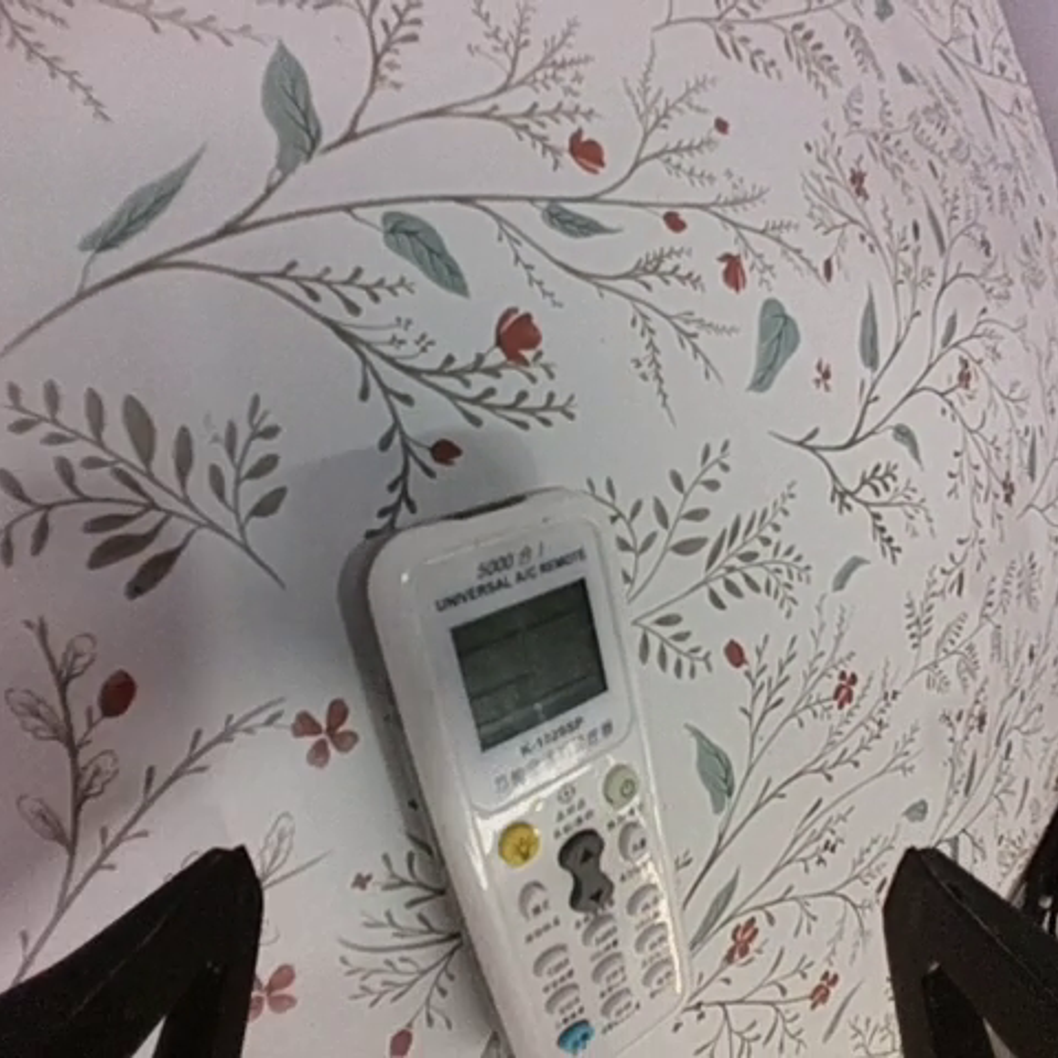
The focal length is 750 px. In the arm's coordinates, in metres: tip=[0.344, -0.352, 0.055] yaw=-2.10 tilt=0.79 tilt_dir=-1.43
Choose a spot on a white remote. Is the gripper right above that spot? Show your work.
White remote: at (497, 600)
Going straight down, the gripper lands at: (446, 829)
Gap right in the image ≈ 0.010 m
Gap up in the image ≈ 0.039 m
Image right, in the arm's axes = (cos(yaw), sin(yaw)) = (cos(-2.10), sin(-2.10)) = (-0.505, -0.863)
Image up, in the arm's axes = (-sin(yaw), cos(yaw)) = (0.863, -0.505)
Move = gap right × image right + gap up × image up = 0.010 × (-0.505, -0.863) + 0.039 × (0.863, -0.505) = (0.029, -0.028) m
Goal = tip + move = (0.344, -0.352) + (0.029, -0.028) = (0.373, -0.380) m
Length of the move = √(0.029² + (-0.028)²) = 0.040 m
Lined up (within 0.02 m)? 0.040 ≥ 0.02, so no
